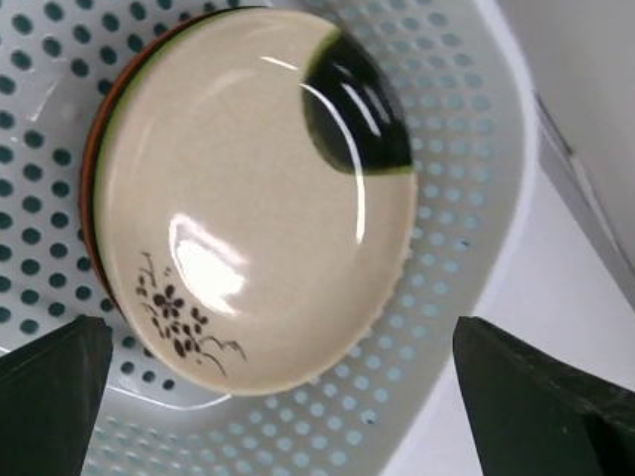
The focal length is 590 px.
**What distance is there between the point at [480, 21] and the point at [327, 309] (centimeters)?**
About 13.6 centimeters.

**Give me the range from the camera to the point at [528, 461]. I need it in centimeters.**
About 10.3 centimeters.

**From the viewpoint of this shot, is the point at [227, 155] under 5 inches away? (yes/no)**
No.

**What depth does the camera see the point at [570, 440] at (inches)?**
About 3.4 inches.

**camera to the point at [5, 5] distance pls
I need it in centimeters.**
About 20.0 centimeters.

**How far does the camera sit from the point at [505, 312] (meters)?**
About 0.448 meters.

